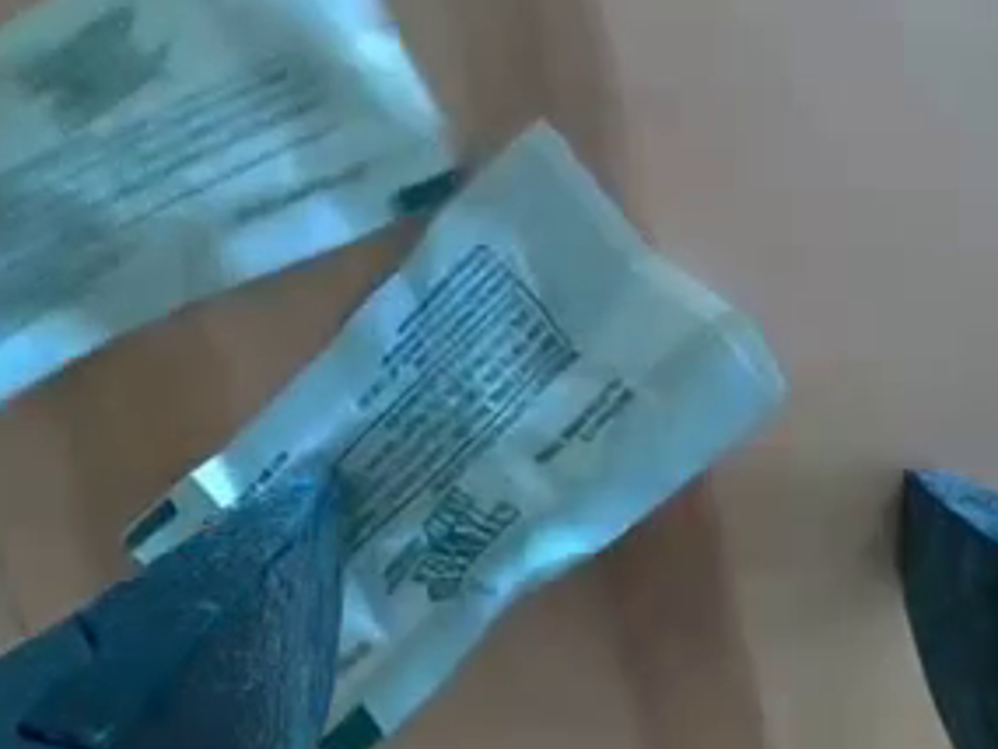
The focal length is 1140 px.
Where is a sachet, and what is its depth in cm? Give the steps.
Pixel: (456, 442)
Edges: (340, 333), (565, 569)
Apparent span = √((565 − 340)² + (569 − 333)²) = 326 px
Physical span ≈ 3.1 cm
Distance = focal length × physical span ÷ apparent span = 1140 × 3.1 ÷ 326 = 10.8 cm
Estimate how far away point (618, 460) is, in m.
0.107
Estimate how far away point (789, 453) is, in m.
0.108
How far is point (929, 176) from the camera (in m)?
0.101
